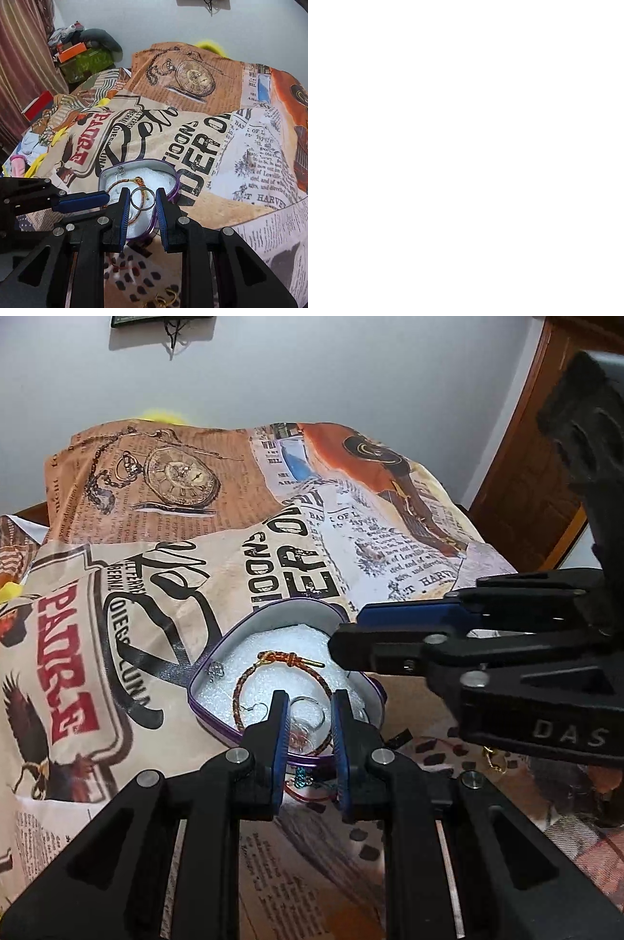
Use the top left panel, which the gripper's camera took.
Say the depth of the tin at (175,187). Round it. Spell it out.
Sixteen centimetres.
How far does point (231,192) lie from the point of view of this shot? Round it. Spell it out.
Sixteen centimetres.
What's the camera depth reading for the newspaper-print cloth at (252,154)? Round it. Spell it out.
Nineteen centimetres.
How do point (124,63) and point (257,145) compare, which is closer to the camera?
Point (257,145).
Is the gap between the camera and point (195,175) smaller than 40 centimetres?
Yes.
